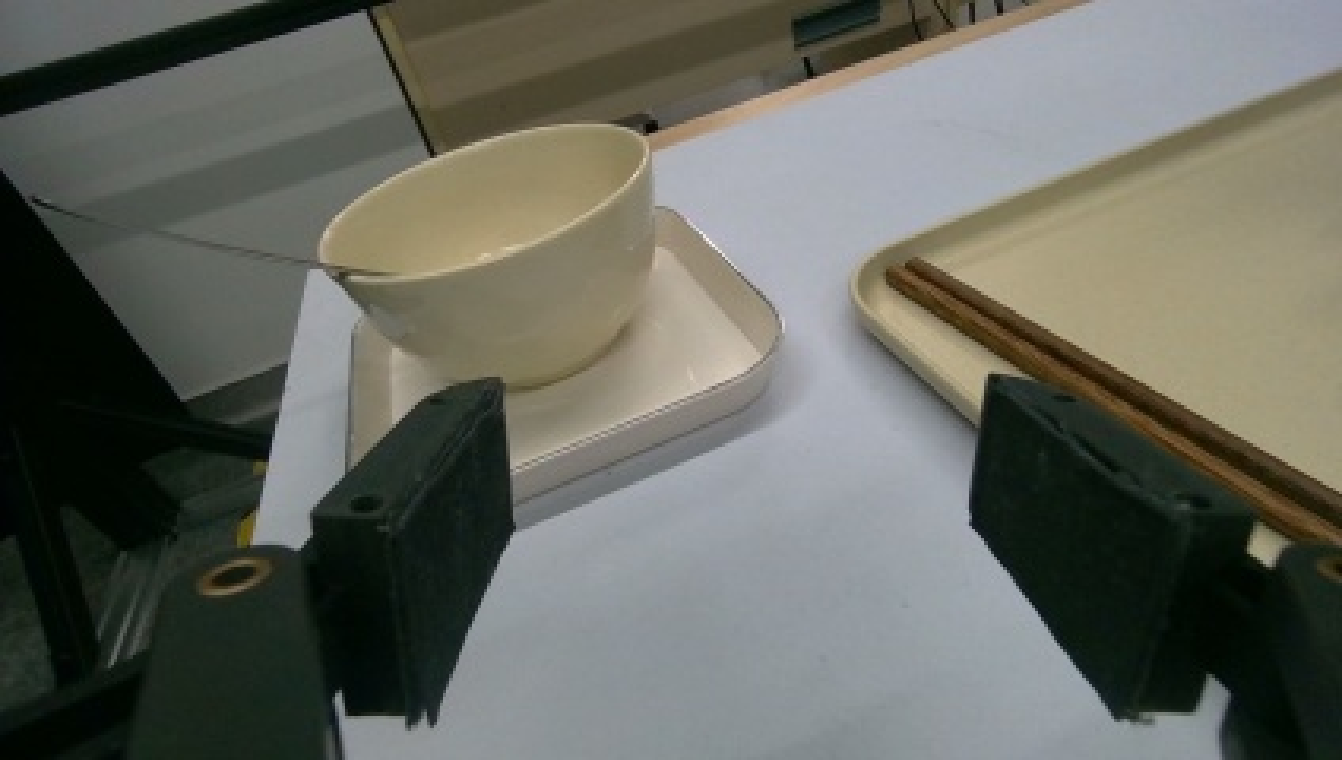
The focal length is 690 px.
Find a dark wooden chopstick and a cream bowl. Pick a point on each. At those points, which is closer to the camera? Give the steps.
Dark wooden chopstick: pixel (1299, 505), depth ≈ 15.4 cm
Cream bowl: pixel (504, 229), depth ≈ 30.0 cm
Compare the depths: 15.4 < 30.0
Answer: dark wooden chopstick
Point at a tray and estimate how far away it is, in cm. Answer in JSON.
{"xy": [682, 372], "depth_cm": 24.9}
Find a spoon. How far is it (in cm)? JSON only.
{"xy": [337, 270], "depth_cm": 21.0}
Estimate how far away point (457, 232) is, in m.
0.291
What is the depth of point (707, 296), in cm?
28.2
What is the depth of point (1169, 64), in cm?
36.7
